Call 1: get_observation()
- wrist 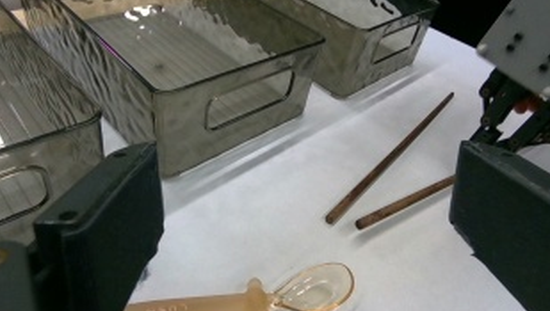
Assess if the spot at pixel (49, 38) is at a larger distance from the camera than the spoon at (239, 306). Yes
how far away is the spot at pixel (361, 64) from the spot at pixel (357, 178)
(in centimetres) Around 12 centimetres
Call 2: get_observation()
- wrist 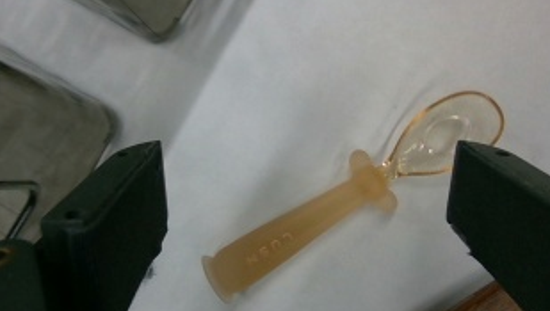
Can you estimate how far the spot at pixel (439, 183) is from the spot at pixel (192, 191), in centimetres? Around 10 centimetres
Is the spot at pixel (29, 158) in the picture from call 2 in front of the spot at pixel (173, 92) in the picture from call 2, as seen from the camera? Yes
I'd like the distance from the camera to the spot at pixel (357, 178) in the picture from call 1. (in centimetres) Around 30 centimetres
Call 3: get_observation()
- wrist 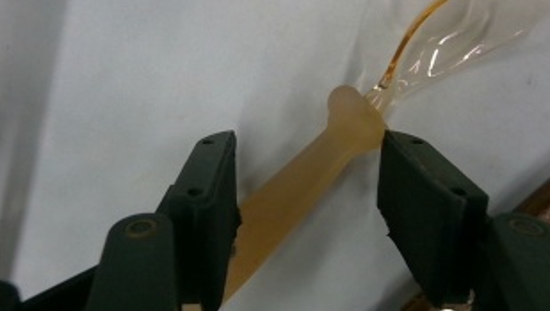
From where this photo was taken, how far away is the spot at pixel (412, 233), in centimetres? Around 8 centimetres
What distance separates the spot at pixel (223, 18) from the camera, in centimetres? Around 11 centimetres
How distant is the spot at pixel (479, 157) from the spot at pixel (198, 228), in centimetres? Around 9 centimetres
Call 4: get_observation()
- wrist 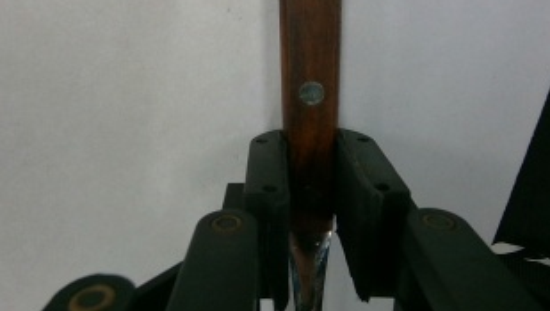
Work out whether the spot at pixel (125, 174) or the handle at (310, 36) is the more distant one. The spot at pixel (125, 174)
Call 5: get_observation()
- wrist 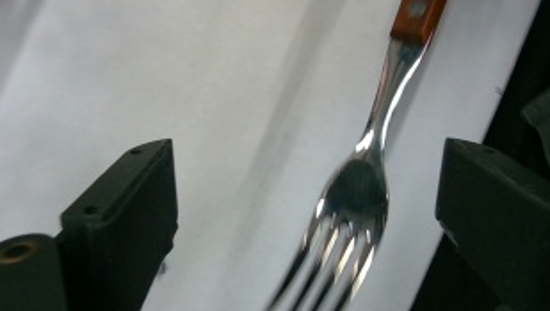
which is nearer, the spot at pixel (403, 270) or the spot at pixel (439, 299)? The spot at pixel (403, 270)
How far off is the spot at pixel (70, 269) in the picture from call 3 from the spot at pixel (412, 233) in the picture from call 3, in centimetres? Around 10 centimetres
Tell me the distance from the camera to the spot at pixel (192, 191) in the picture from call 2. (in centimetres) Around 17 centimetres
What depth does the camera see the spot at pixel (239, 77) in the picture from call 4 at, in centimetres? Around 10 centimetres
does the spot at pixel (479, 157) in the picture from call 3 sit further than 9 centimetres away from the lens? Yes
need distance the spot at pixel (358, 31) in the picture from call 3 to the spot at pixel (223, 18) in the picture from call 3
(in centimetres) Around 4 centimetres
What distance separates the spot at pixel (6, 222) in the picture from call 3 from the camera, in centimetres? Around 12 centimetres
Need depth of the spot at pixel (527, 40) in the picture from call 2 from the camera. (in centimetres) Around 16 centimetres
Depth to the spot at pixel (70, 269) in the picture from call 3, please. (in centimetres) Around 12 centimetres
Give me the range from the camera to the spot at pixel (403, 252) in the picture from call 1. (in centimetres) Around 26 centimetres
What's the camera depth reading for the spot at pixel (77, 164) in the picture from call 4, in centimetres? Around 11 centimetres
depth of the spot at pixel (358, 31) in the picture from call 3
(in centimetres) Around 11 centimetres
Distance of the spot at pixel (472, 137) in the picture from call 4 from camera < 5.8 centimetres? No
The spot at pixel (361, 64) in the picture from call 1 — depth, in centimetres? Around 36 centimetres
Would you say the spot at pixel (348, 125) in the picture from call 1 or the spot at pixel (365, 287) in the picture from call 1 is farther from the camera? The spot at pixel (348, 125) in the picture from call 1
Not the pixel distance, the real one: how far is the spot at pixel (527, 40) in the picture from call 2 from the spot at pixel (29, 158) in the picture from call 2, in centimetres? Around 20 centimetres
